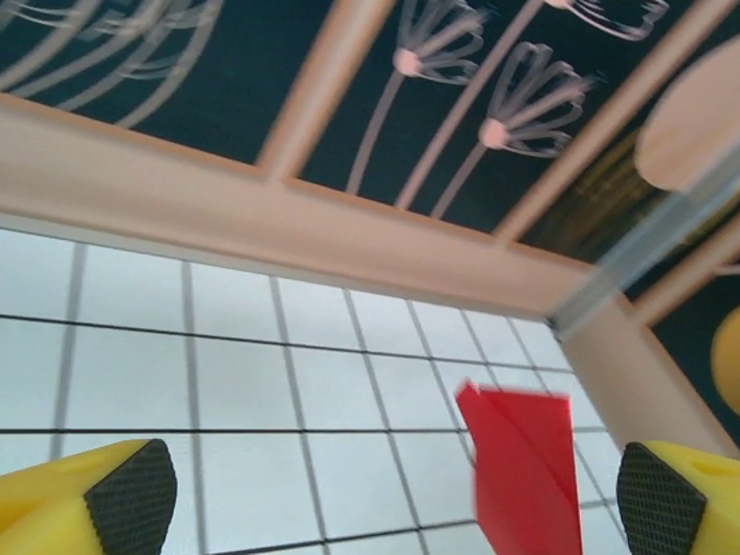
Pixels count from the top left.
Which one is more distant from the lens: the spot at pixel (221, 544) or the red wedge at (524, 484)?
The spot at pixel (221, 544) is deeper.
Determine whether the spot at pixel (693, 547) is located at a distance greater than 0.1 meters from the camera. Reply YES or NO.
NO
